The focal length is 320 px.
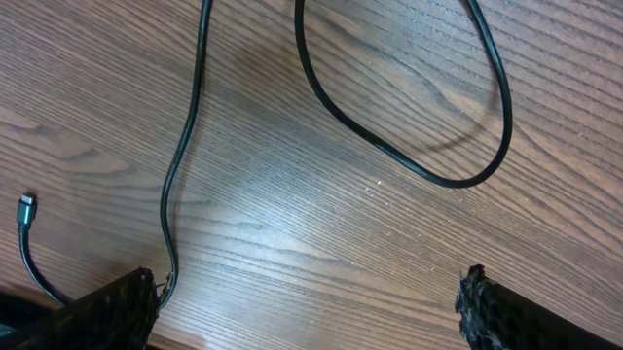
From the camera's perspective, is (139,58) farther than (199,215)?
No

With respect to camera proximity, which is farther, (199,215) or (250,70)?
(199,215)

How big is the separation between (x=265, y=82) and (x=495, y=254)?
23.1 centimetres

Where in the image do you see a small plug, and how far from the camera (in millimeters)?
(25,208), 261 millimeters

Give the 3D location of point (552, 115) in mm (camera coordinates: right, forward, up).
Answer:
(161, 210, 41)

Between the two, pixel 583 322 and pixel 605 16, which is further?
pixel 583 322

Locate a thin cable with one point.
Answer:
(176, 163)

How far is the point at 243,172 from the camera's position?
0.793 ft

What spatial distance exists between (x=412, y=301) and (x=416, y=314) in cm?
1.7

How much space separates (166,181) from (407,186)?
18.5 cm

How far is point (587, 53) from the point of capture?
194mm

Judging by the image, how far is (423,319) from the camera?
0.983 feet

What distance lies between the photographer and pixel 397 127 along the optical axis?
220 mm

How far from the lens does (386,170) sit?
0.769 feet

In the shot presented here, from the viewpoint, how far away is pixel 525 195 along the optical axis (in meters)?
0.237

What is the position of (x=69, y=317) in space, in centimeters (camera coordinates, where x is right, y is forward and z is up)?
(-5.0, 6.5, -2.9)

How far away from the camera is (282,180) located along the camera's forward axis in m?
0.243

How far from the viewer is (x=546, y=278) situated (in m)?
0.270

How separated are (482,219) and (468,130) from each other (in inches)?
3.01
